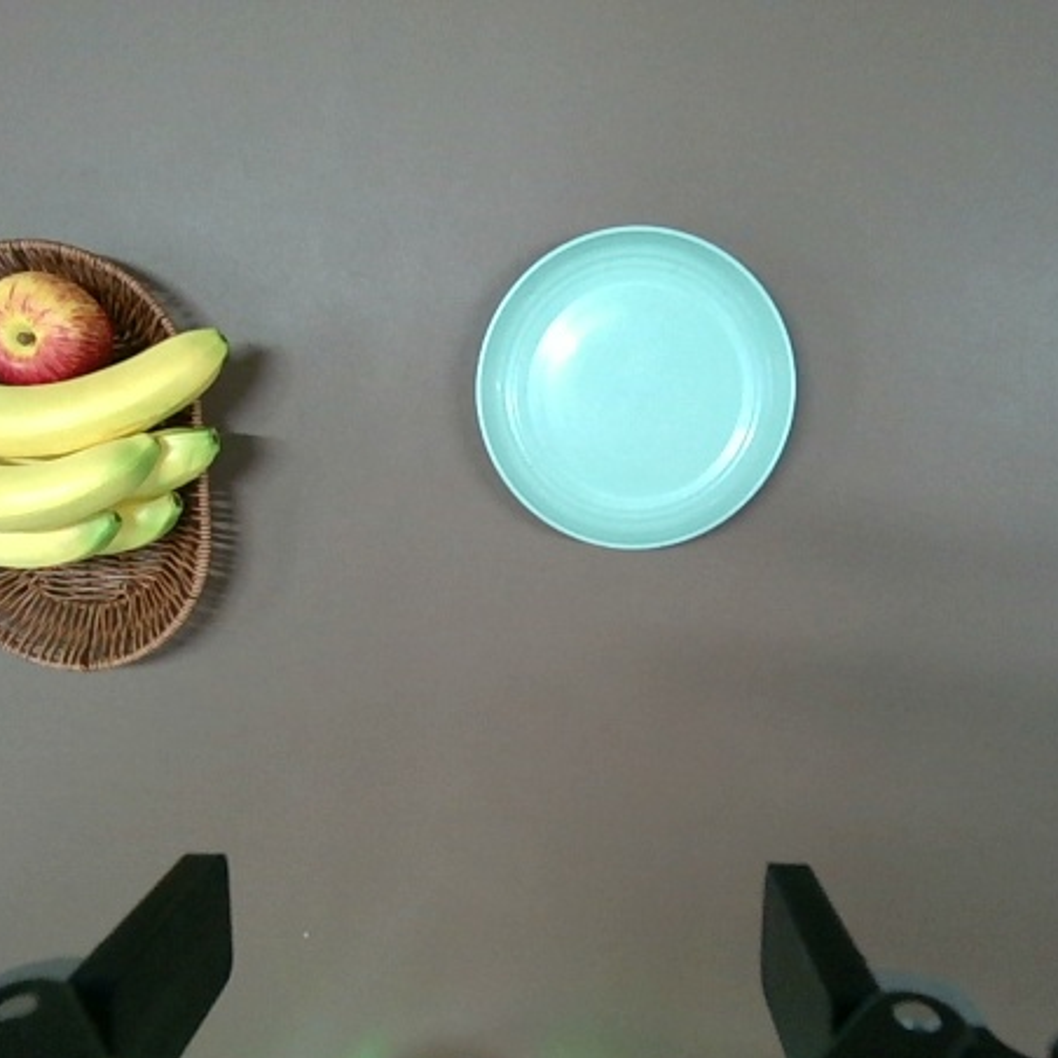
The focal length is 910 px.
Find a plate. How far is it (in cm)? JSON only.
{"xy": [637, 368], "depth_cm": 58.1}
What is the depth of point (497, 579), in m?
0.621
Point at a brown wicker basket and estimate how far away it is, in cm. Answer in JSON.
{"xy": [92, 614], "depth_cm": 63.1}
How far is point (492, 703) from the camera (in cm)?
64.0
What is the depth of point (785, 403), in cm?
56.6
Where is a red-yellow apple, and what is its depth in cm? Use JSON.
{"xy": [40, 328], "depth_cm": 52.9}
